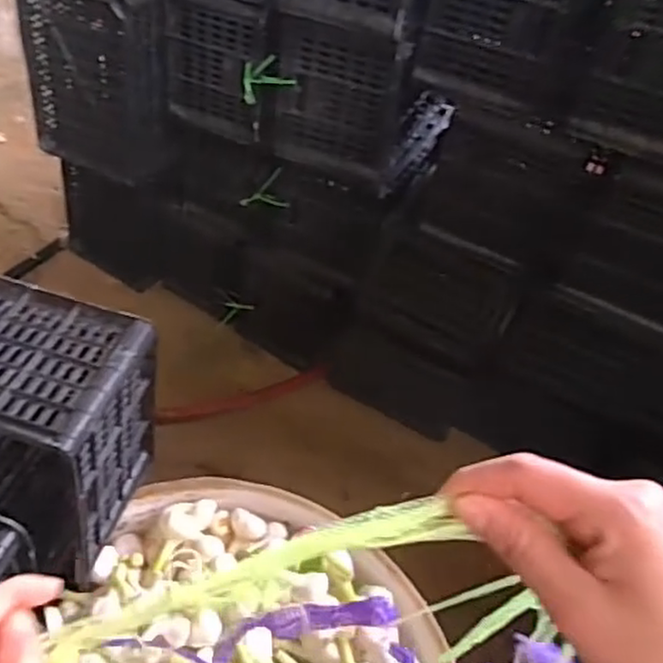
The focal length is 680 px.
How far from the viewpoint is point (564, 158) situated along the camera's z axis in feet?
3.965

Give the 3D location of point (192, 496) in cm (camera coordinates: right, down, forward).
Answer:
(-20.7, 23.7, 99.3)

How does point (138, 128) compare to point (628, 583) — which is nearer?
point (628, 583)

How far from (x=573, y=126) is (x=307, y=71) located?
0.458 m

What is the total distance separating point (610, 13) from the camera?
1111 mm

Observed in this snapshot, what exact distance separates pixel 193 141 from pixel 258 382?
0.642 meters

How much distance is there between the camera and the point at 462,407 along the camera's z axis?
158.0 cm

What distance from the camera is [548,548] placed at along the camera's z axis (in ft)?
0.903

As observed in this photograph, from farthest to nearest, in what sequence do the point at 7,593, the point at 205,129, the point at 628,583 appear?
the point at 205,129 > the point at 7,593 > the point at 628,583

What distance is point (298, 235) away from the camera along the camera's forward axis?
4.944ft

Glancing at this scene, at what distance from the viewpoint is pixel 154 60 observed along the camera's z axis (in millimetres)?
1330

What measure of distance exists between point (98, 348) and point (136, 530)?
0.971ft

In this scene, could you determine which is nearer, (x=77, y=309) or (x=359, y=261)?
(x=77, y=309)

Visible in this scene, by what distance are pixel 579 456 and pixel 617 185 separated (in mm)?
555

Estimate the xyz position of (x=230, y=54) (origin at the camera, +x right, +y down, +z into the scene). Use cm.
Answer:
(-19.6, -53.4, 125.8)

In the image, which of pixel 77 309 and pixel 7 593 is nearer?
pixel 7 593

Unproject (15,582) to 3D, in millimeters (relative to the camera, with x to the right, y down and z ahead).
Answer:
(-152, 119, 317)

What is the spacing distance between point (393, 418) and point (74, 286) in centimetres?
95.5

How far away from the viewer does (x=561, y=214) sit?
1.259m

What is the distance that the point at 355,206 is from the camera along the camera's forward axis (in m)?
1.424

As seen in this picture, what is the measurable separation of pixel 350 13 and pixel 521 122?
0.348m

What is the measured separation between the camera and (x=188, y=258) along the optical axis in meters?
1.728

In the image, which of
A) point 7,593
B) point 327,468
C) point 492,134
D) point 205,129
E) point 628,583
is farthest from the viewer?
point 327,468
